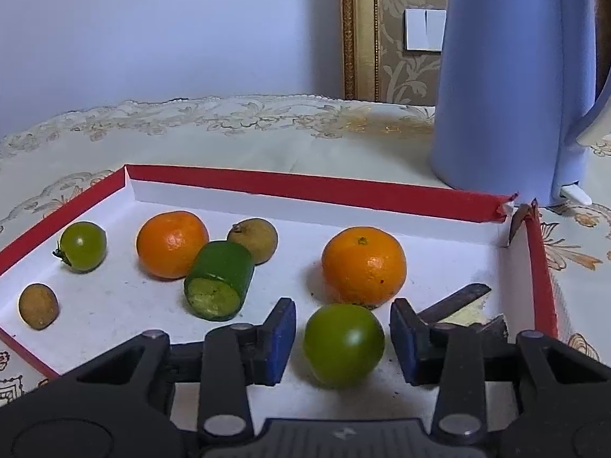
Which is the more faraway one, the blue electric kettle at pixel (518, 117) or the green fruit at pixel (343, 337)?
blue electric kettle
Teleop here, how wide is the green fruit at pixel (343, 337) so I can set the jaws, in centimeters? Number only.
3.3
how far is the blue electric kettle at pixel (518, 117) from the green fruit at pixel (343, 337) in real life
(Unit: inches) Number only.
8.6
